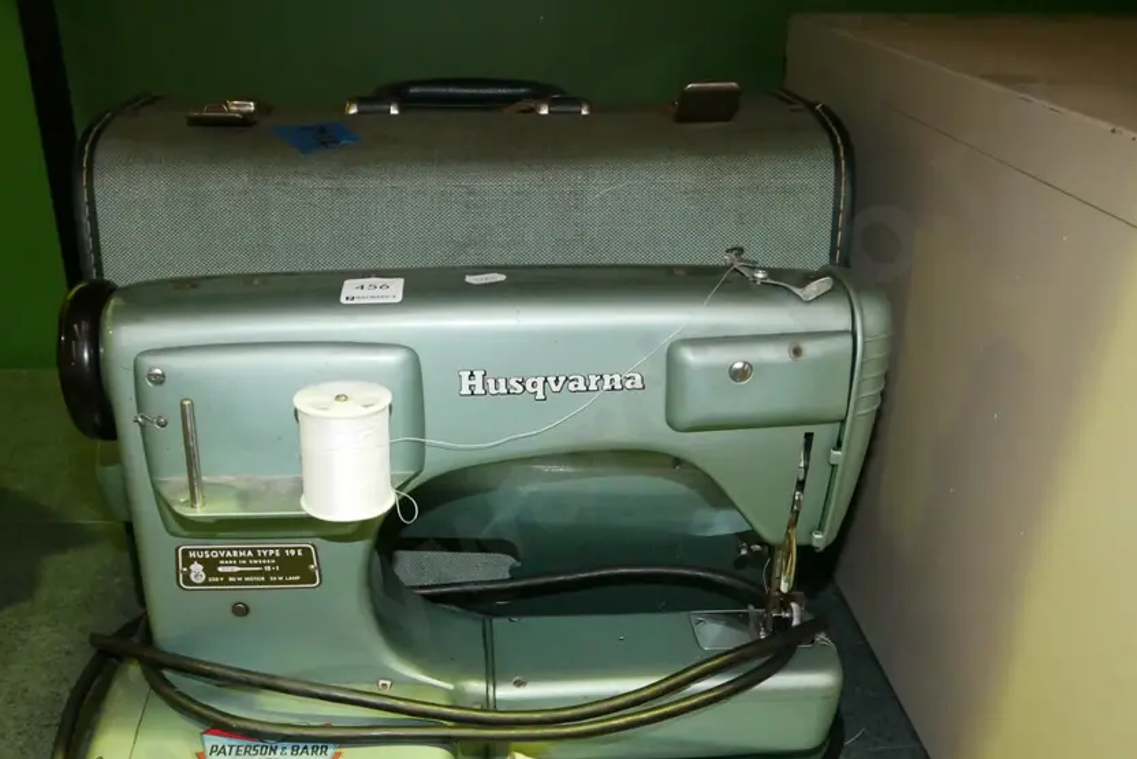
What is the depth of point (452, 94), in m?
0.698
